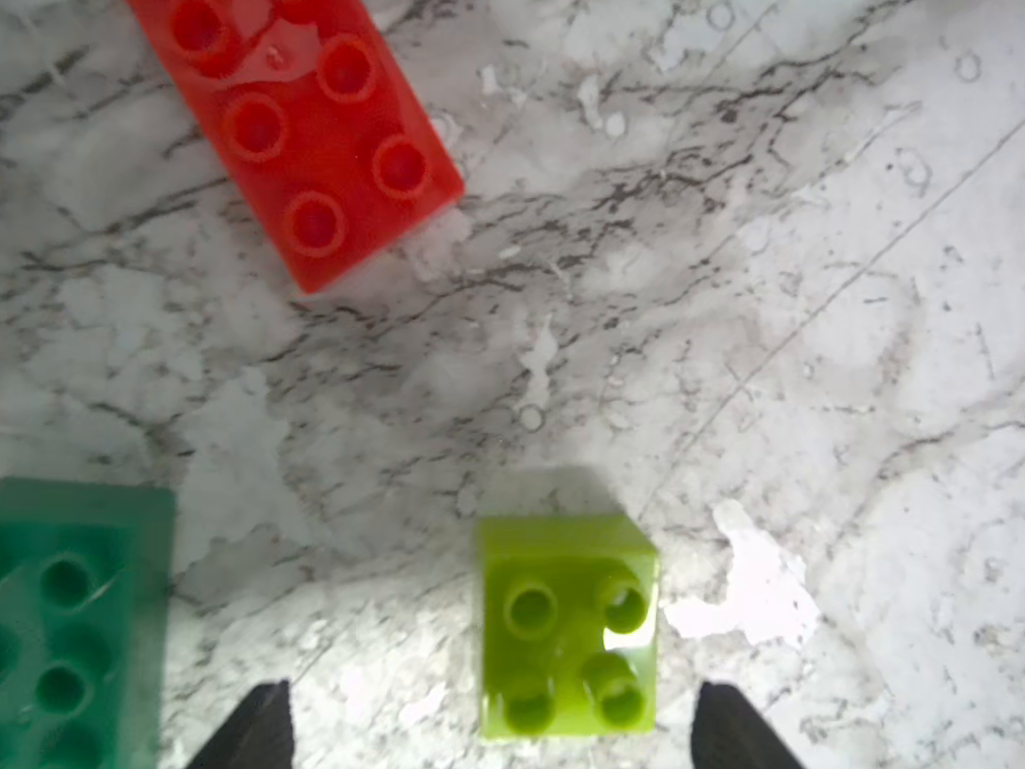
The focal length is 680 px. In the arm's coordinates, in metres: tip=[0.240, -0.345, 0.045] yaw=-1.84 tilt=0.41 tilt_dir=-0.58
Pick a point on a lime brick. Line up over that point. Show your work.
Lime brick: at (566, 570)
Going straight down, the gripper lands at: (469, 648)
Offset right in the picture ≈ 0.015 m
Offset up in the picture ≈ 0.012 m
Picture right, in the arm's axes = (cos(yaw), sin(yaw)) = (cos(-1.84), sin(-1.84)) = (-0.266, -0.964)
Picture up, in the arm's axes = (-sin(yaw), cos(yaw)) = (0.964, -0.266)
Move = offset right × picture right + offset up × picture up = 0.015 × (-0.266, -0.964) + 0.012 × (0.964, -0.266) = (0.008, -0.018) m
New position = tip + move = (0.240, -0.345) + (0.008, -0.018) = (0.248, -0.363) m
Distance to move = √(0.008² + (-0.018)²) = 0.01970 m
Already lined up (within 0.02 m)? 0.01970 < 0.02, so yes
